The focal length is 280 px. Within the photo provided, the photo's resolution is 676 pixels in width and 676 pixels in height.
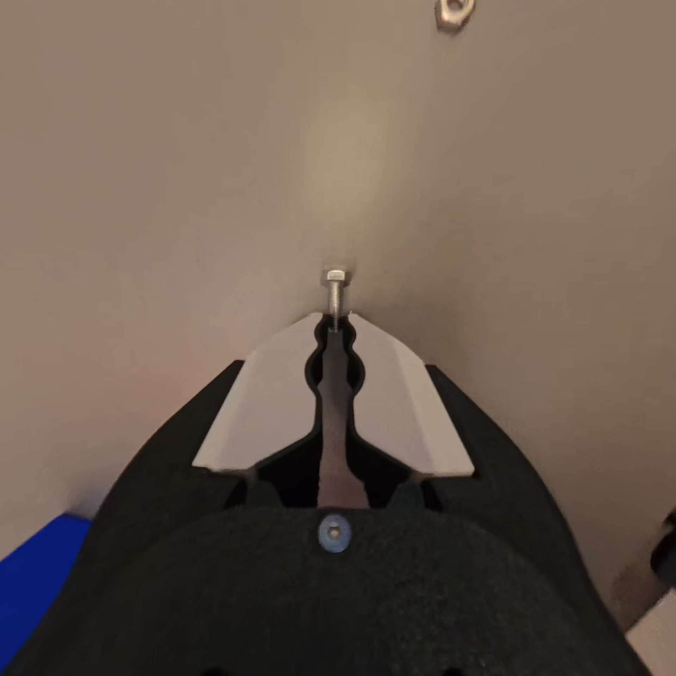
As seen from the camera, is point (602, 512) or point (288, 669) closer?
point (288, 669)

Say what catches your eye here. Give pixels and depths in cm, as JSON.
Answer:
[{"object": "bolt", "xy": [334, 296], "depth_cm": 13.7}]

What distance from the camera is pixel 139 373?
16.6 centimetres

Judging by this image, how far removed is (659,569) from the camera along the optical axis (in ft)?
0.953

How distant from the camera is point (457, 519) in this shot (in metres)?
0.052

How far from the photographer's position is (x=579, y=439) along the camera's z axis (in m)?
0.173

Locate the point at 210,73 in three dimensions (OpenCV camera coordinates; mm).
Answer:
(-57, -117, 126)

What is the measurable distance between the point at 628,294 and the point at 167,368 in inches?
10.06

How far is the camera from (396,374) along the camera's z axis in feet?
0.298

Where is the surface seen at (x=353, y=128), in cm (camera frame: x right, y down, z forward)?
(0.7, -9.7, 13.1)

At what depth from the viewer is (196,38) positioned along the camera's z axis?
0.122 metres

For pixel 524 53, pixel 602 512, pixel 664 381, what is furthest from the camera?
pixel 602 512

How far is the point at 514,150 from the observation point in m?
0.132

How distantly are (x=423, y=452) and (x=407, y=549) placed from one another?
2.3cm

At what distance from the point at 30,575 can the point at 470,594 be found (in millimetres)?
238

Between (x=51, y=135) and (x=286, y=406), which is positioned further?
(x=51, y=135)

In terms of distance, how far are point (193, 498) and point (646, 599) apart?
583mm

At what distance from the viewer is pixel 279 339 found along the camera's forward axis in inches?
4.14
